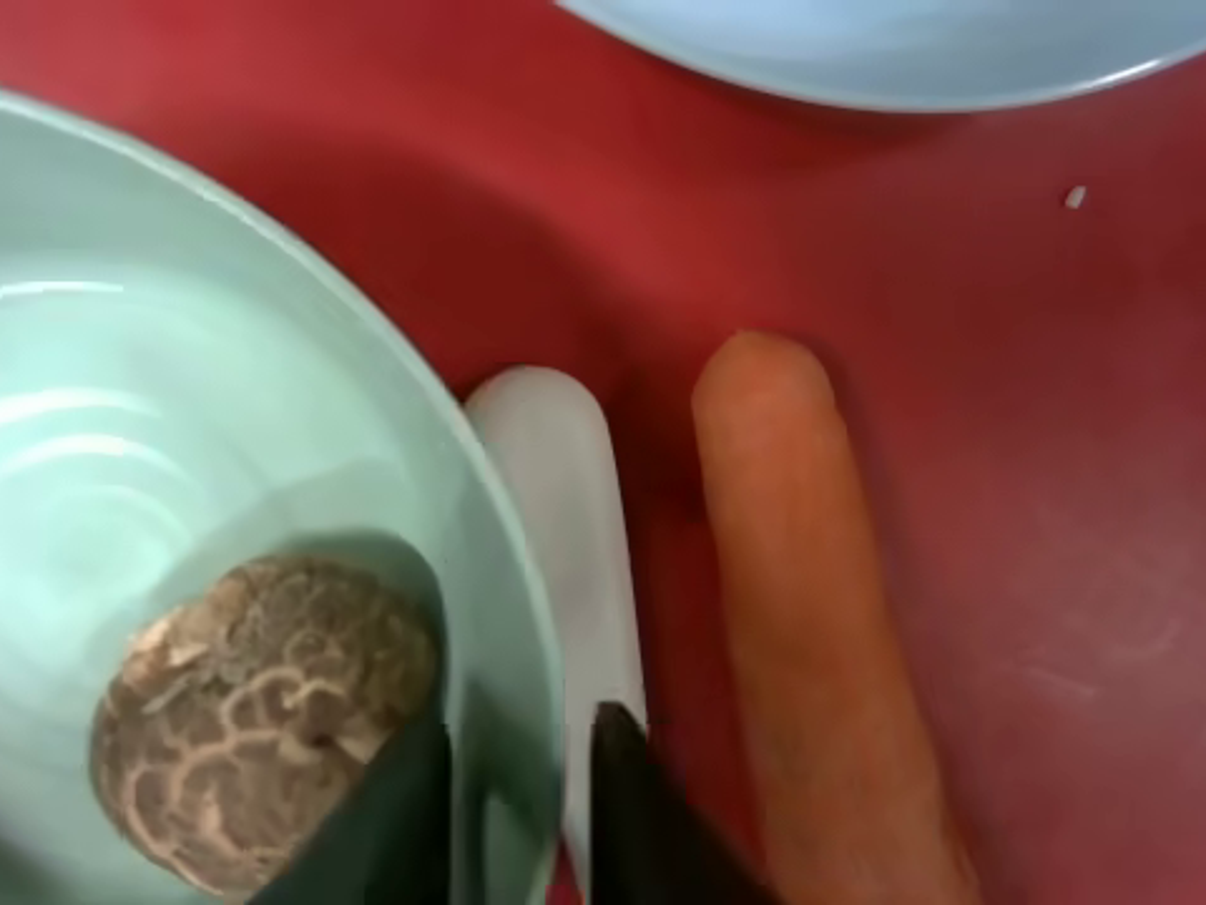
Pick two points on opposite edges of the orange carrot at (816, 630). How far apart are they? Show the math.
Physical span ≈ 2.4 cm
Edges: (730, 655), (889, 610)
Apparent span = √((889 − 730)² + (655 − 610)²) = 165 px
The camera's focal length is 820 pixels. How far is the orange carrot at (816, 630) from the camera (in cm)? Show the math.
Depth = focal length × physical span / apparent span = 820 × 2.4 / 165 = 11.9 cm
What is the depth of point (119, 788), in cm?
10.1
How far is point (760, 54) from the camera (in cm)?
11.0
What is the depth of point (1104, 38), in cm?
10.6
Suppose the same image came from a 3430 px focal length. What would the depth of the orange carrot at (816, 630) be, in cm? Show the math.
Depth = focal length × physical span / apparent span = 3430 × 2.4 / 165 = 49.9 cm
